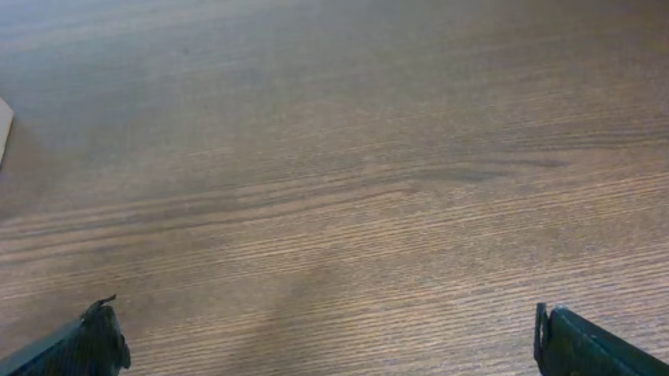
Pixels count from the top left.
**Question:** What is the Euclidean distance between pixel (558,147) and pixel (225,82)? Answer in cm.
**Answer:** 26.4

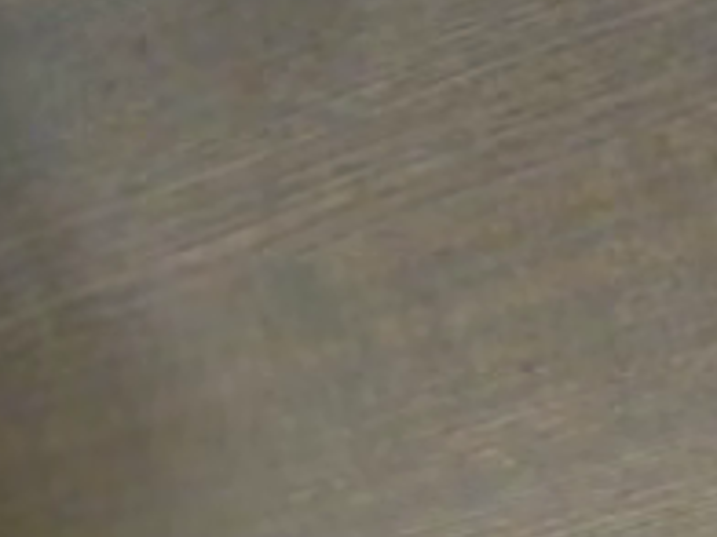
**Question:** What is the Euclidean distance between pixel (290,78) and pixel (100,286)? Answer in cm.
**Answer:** 9.0

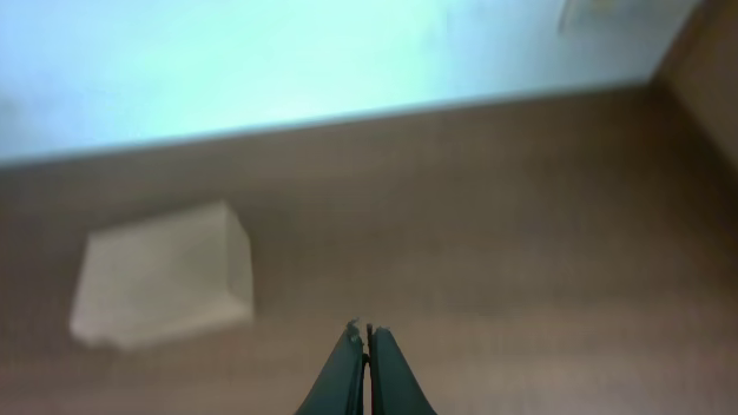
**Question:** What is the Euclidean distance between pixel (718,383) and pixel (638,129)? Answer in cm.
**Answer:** 41.1

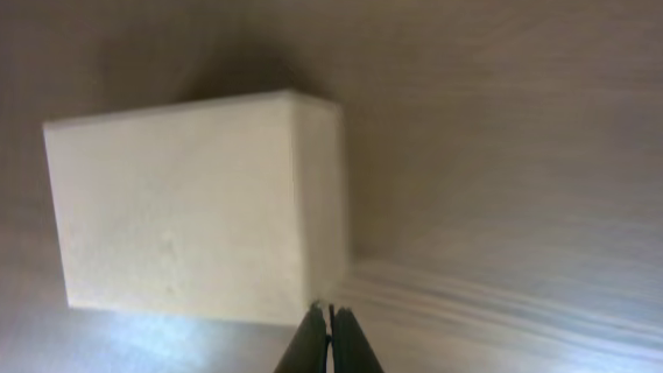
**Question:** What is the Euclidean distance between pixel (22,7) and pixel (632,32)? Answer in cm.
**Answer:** 56.8

